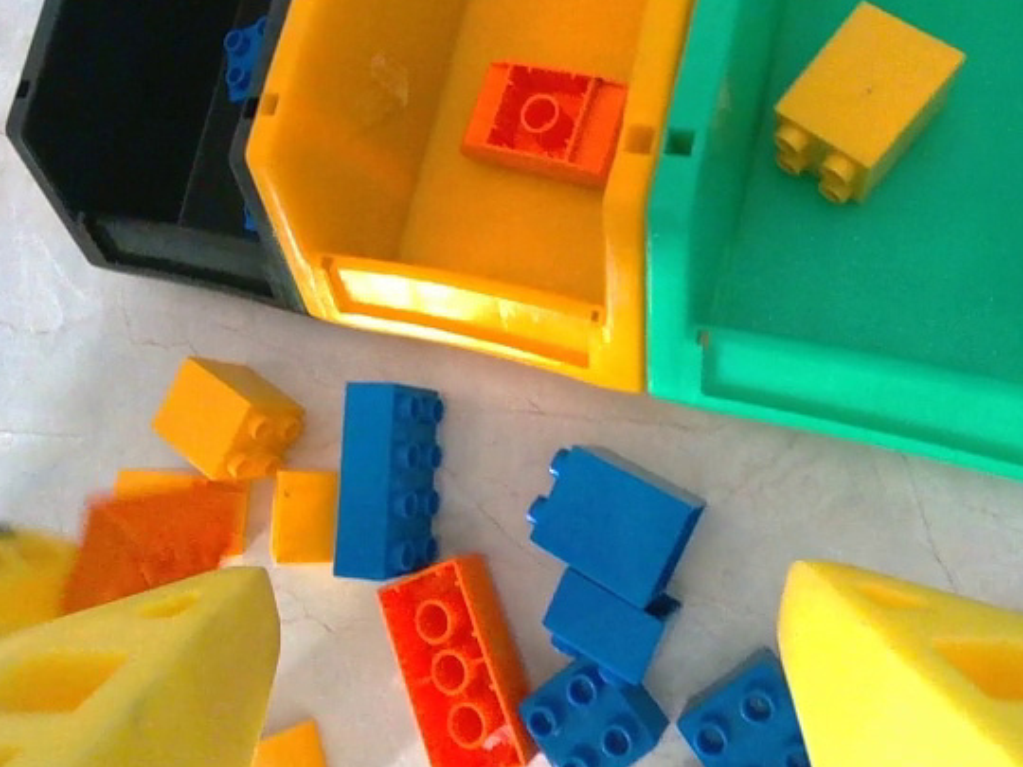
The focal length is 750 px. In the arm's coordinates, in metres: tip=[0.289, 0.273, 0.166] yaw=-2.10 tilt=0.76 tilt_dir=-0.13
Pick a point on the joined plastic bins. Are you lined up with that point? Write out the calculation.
Joined plastic bins: at (466, 305)
Where the gripper would land, going straight down: (681, 544)
Error right in the picture ≈ -0.058 m
Error up in the picture ≈ 0.070 m
Picture right, in the arm's axes = (cos(yaw), sin(yaw)) = (cos(-2.10), sin(-2.10)) = (-0.505, -0.863)
Picture up, in the arm's axes = (-sin(yaw), cos(yaw)) = (0.863, -0.505)
Move = error right × picture right + error up × picture up = -0.058 × (-0.505, -0.863) + 0.070 × (0.863, -0.505) = (0.090, 0.015) m
Target = tip + move = (0.289, 0.273) + (0.090, 0.015) = (0.379, 0.288) m
Distance to move = √(0.090² + 0.015²) = 0.091 m
Lined up (within 0.02 m)? 0.091 ≥ 0.02, so no
